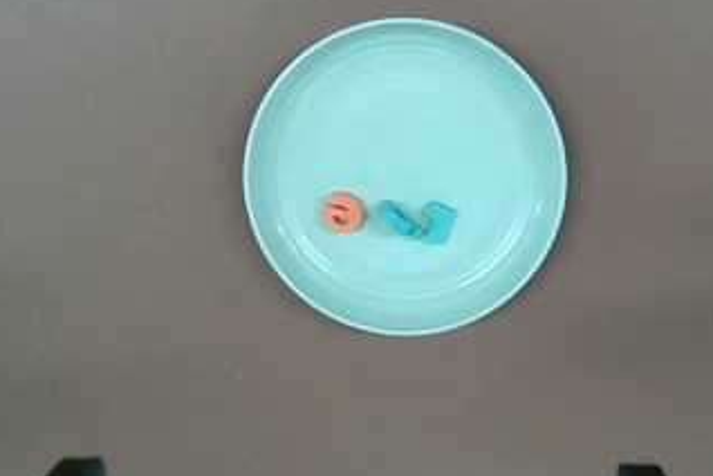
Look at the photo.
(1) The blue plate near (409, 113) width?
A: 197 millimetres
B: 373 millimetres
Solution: A
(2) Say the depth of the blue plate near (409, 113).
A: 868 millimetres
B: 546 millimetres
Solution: B
